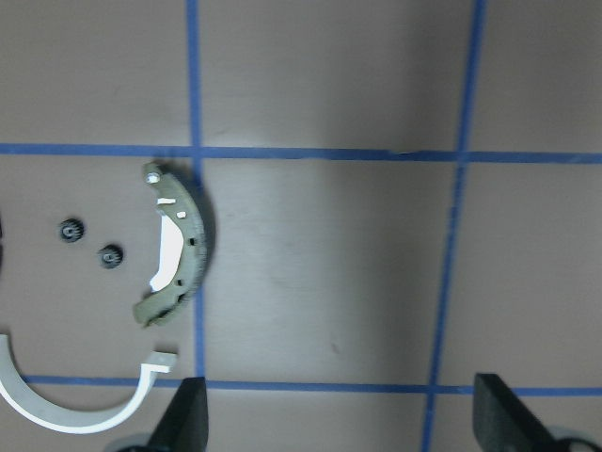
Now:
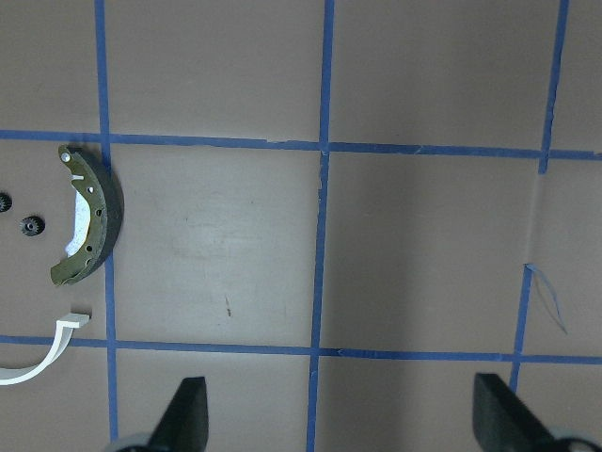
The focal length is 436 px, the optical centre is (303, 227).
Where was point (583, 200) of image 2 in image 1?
out of view
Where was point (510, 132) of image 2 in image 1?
out of view
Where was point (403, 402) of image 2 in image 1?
hidden
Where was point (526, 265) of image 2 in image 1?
out of view
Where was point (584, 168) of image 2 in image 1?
out of view
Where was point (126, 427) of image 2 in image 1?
out of view
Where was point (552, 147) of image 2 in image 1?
out of view
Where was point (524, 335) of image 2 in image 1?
out of view
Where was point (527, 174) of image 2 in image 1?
out of view
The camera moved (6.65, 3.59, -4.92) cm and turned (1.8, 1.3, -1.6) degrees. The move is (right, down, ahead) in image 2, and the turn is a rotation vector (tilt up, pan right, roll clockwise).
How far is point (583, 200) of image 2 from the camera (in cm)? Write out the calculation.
Match in image 1: out of view, so can't triangulate
Depth ≈ 48.5 cm
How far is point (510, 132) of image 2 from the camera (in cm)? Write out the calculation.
Match in image 1: out of view, so can't triangulate
Depth ≈ 47.3 cm
